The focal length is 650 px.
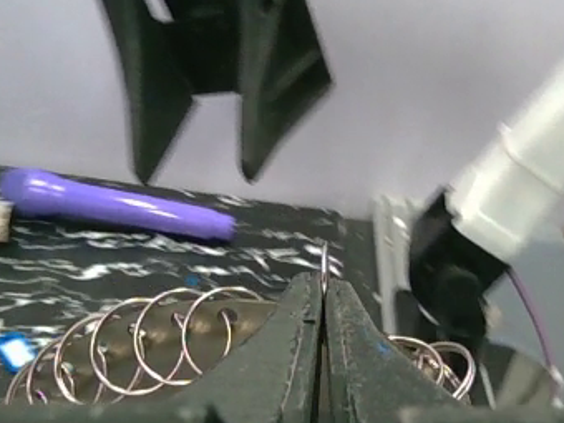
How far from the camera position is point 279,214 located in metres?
0.752

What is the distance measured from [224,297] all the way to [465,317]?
226 millimetres

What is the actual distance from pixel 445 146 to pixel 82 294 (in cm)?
43.6

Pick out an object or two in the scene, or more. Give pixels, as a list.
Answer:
- keyring (145, 339)

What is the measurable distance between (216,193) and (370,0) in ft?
0.932

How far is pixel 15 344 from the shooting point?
52.0 centimetres

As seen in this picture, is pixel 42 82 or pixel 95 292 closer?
pixel 95 292

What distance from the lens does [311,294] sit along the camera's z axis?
0.437ft

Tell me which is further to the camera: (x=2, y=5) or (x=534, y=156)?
(x=2, y=5)

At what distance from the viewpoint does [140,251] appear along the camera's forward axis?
655 millimetres

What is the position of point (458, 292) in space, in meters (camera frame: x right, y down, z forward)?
(0.130, 0.060, 0.471)

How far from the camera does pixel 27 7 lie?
702mm

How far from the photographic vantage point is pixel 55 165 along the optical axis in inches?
31.39

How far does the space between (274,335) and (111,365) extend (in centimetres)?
44.6

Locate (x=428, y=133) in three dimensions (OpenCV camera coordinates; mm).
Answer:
(173, -91, 754)

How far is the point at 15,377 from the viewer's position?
490 millimetres

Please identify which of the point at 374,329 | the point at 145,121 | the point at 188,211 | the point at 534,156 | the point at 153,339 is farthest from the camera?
the point at 188,211

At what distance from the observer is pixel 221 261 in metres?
0.657
